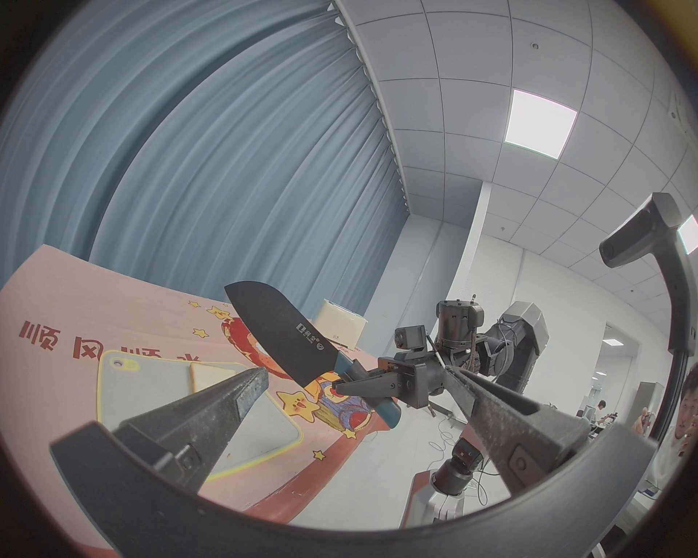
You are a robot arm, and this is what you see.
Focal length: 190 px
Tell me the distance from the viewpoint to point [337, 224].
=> 1.78 m.
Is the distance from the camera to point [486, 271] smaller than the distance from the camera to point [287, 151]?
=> No.
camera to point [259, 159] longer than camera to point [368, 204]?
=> No.
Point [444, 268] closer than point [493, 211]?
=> No.
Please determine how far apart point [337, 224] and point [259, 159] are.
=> 0.95 m.
